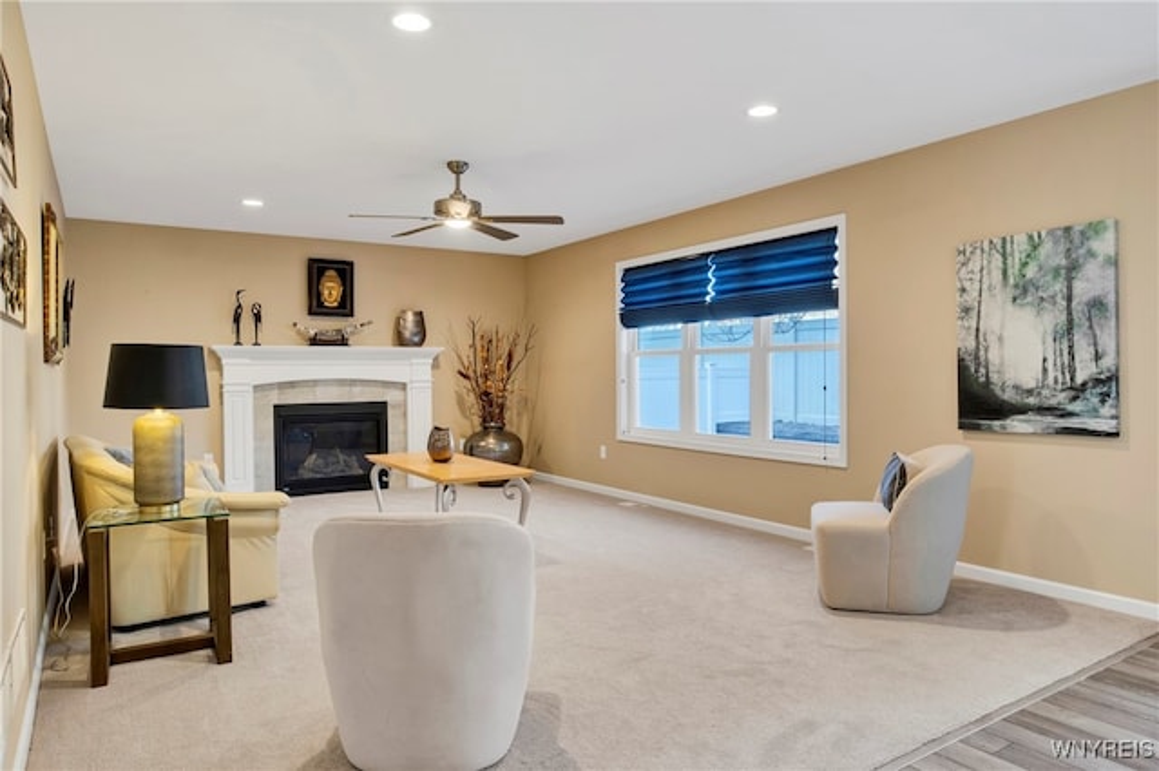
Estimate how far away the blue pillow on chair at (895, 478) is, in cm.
387.7
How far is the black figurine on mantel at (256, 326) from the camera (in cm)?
706.4
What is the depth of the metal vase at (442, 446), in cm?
524.2
